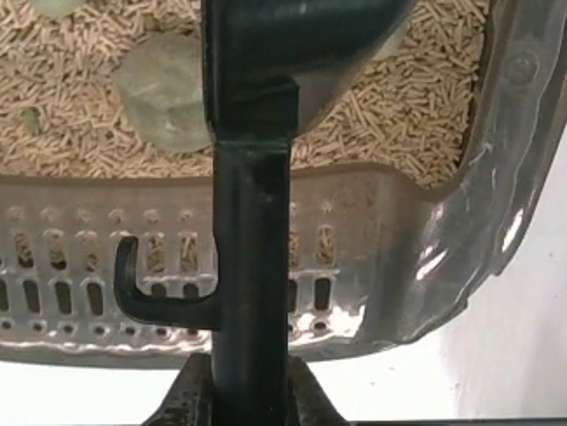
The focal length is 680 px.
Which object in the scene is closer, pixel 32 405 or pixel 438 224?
pixel 438 224

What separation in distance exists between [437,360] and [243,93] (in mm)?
251

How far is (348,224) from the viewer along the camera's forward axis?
0.194m

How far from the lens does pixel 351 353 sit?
0.220 meters

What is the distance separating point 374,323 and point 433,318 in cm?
1.8

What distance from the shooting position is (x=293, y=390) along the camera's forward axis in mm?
123

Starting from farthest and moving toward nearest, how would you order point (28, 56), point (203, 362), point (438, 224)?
1. point (28, 56)
2. point (438, 224)
3. point (203, 362)

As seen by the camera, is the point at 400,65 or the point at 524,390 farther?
the point at 524,390

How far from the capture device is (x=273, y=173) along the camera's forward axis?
10.3 centimetres

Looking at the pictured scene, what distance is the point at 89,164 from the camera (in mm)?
234

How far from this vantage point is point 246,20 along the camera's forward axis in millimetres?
80

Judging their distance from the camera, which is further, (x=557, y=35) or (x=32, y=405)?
(x=32, y=405)

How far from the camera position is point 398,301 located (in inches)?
7.72

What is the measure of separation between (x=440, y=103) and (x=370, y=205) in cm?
5.1

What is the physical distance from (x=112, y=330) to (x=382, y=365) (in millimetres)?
149

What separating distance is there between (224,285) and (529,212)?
11.4 centimetres

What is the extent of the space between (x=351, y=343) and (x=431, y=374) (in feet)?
0.401

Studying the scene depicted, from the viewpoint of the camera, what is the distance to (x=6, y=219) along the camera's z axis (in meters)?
0.199

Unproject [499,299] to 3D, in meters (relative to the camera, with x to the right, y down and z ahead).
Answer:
(0.093, 0.038, 0.295)

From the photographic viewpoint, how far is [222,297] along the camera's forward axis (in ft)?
0.350

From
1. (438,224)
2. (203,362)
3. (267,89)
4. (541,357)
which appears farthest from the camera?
(541,357)

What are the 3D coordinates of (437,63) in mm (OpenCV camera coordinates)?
(47, -45, 216)

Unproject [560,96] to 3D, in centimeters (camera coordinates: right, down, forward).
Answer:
(6.5, -2.7, 16.4)
